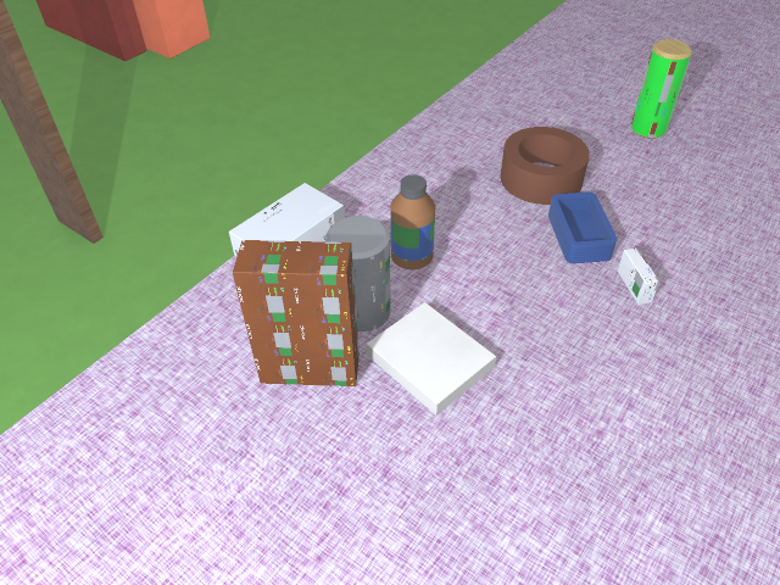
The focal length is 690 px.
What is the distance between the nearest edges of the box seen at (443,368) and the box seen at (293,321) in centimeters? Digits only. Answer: 0.8
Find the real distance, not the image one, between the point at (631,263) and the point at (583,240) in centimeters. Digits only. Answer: 8.5
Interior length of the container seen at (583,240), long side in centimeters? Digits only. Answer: 8.6
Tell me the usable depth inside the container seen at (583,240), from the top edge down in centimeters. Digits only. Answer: 2.4
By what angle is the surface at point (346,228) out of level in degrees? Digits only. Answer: 0
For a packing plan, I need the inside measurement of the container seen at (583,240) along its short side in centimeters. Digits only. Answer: 4.6
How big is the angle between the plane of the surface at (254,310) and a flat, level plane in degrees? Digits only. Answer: 90
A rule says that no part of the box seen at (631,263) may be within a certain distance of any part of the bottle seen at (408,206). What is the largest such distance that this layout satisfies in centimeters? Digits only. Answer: 22.5
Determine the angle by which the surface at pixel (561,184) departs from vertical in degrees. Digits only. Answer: 0
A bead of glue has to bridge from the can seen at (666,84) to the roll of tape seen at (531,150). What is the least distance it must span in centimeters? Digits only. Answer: 13.2
